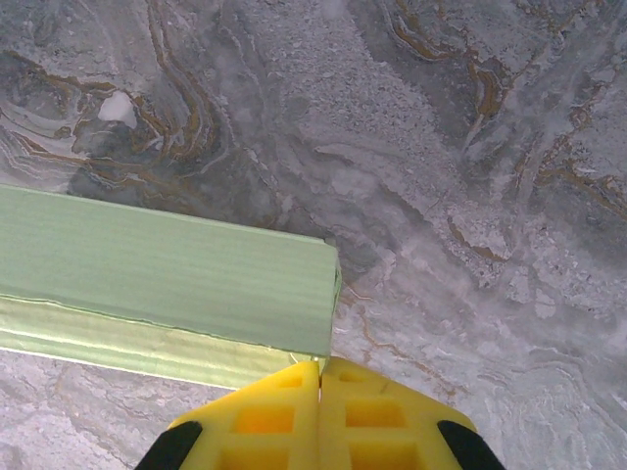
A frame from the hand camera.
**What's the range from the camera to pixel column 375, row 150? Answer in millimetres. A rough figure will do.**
Around 205 millimeters.

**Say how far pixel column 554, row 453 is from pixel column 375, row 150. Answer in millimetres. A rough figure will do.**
About 199 millimeters apart.

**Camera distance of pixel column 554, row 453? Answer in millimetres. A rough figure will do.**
Approximately 215 millimeters.

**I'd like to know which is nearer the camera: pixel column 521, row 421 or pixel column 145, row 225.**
Pixel column 145, row 225 is closer.

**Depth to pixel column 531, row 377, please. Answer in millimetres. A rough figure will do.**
It's roughly 212 millimeters from the lens.

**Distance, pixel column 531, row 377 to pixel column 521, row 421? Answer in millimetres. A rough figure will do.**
The distance is about 26 millimeters.

